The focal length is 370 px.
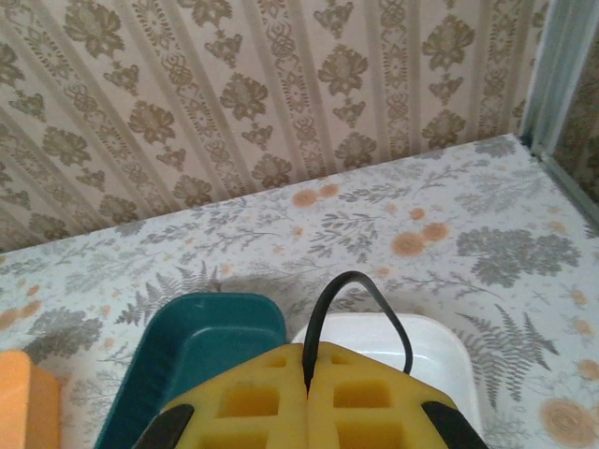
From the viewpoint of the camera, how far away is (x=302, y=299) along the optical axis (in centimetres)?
45.9

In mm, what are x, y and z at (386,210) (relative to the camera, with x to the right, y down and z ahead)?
(120, -20, 523)

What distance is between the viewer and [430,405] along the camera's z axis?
0.06 meters

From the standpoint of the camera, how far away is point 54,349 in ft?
1.63

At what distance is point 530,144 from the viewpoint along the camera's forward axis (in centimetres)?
56.7

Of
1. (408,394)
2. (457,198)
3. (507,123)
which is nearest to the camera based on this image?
(408,394)

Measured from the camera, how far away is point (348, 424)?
0.06 meters

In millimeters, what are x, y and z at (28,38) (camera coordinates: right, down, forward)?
(-328, -222, 434)

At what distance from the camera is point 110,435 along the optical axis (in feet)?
1.11

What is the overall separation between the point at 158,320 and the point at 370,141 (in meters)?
0.40

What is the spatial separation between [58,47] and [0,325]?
0.42 metres

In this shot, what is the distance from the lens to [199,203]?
644 mm

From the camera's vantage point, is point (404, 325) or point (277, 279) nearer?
point (404, 325)

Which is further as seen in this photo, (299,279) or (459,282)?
(299,279)

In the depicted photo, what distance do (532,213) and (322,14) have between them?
0.36 meters

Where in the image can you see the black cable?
(351, 273)

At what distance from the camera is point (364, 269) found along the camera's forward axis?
467mm

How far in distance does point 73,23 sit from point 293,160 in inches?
13.13
